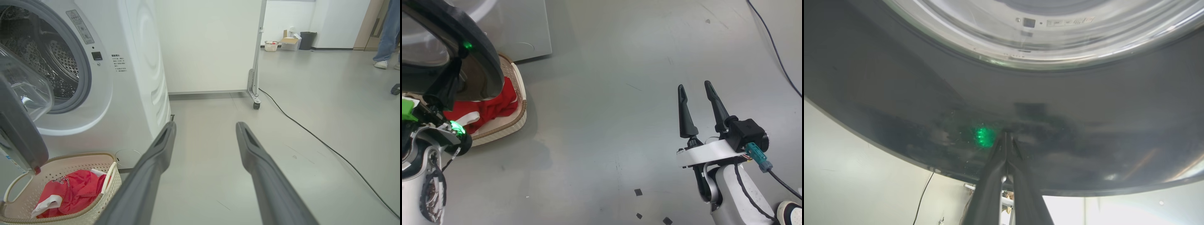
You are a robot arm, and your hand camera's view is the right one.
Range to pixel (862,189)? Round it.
Approximately 58cm.
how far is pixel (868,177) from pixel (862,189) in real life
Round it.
Approximately 5cm.
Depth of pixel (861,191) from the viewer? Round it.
Approximately 58cm.
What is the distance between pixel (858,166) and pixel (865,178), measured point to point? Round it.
Approximately 8cm.
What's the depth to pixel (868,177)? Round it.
Approximately 60cm.
